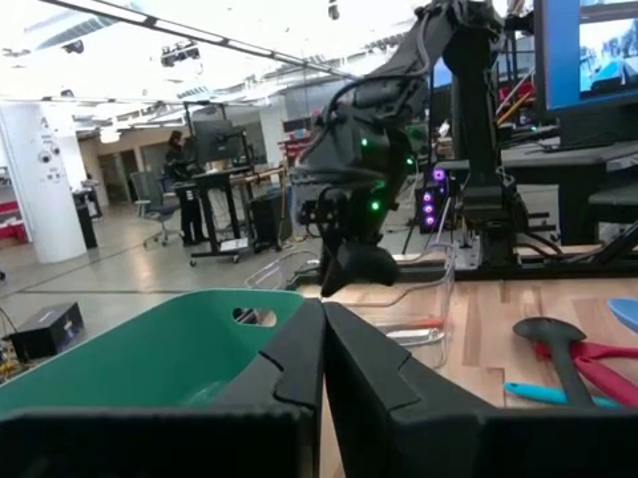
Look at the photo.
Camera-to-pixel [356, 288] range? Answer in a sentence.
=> The z-distance from the camera to pixel [356, 288] is 24.3 inches.
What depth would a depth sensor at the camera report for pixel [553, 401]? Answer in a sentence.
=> From the viewpoint of this photo, pixel [553, 401] is 13.5 inches away.
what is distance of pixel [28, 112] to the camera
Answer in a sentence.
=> The estimated depth of pixel [28, 112] from the camera is 160.4 inches.
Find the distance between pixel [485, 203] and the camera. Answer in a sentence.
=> Pixel [485, 203] has a depth from the camera of 21.6 inches.
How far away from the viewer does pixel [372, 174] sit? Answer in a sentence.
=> Pixel [372, 174] is at a depth of 16.1 inches.
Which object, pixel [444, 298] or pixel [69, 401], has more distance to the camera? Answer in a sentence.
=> Of pixel [444, 298] and pixel [69, 401], the camera is farther from pixel [444, 298].
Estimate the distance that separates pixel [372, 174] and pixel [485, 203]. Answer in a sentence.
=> The vector from pixel [372, 174] to pixel [485, 203] has a length of 8.2 inches.
